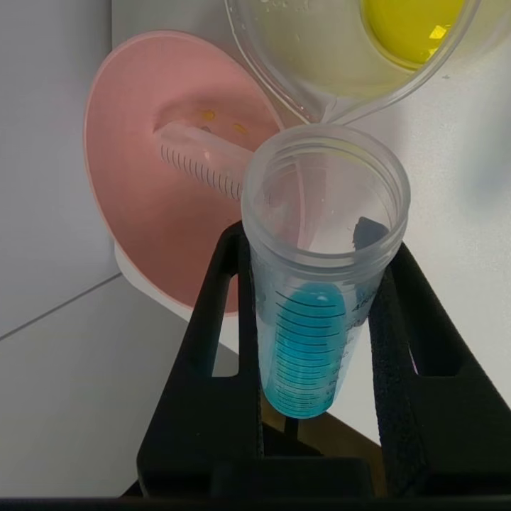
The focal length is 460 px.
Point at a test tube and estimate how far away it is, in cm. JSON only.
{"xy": [301, 160], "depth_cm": 11.5}
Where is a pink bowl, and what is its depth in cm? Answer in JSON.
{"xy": [169, 79], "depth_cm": 25.7}
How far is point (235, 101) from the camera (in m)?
0.269
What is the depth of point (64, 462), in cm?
50.3
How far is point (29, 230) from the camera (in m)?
0.337
